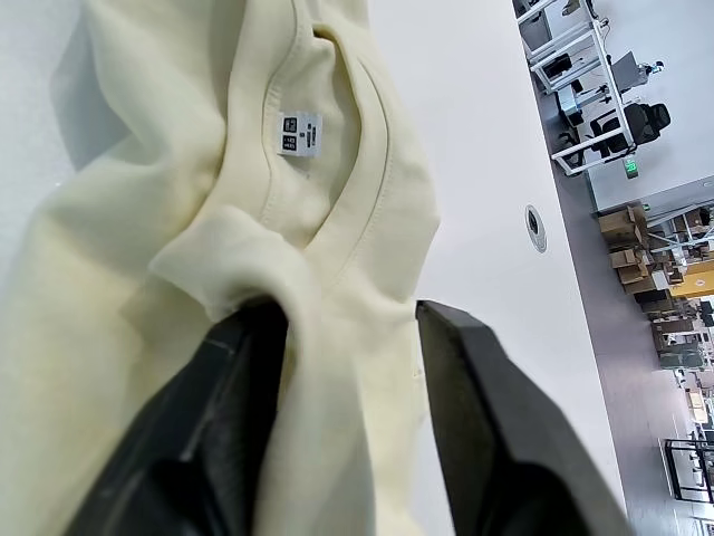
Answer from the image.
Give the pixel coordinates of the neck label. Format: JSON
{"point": [298, 133]}
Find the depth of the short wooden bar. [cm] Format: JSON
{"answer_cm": null}
